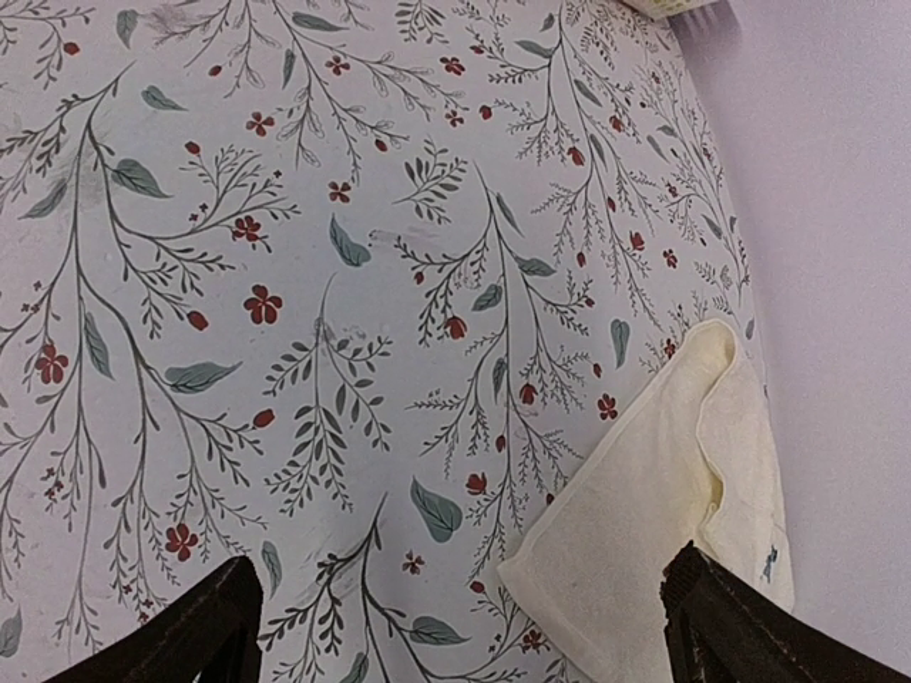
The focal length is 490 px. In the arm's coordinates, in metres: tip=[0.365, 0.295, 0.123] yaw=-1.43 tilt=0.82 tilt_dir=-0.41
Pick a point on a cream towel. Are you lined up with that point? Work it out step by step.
Cream towel: pixel (685, 470)
Going straight down, the gripper lands at: (329, 519)
Gap right in the image ≈ 0.239 m
Gap up in the image ≈ 0.009 m
Image right, in the arm's axes = (cos(yaw), sin(yaw)) = (cos(-1.43), sin(-1.43)) = (0.140, -0.990)
Image up, in the arm's axes = (-sin(yaw), cos(yaw)) = (0.990, 0.140)
Move = gap right × image right + gap up × image up = 0.239 × (0.140, -0.990) + 0.009 × (0.990, 0.140) = (0.042, -0.235) m
New position = tip + move = (0.365, 0.295) + (0.042, -0.235) = (0.407, 0.060) m
Distance to move = √(0.042² + (-0.235)²) = 0.239 m
Lined up (within 0.02 m)? 0.239 ≥ 0.02, so no
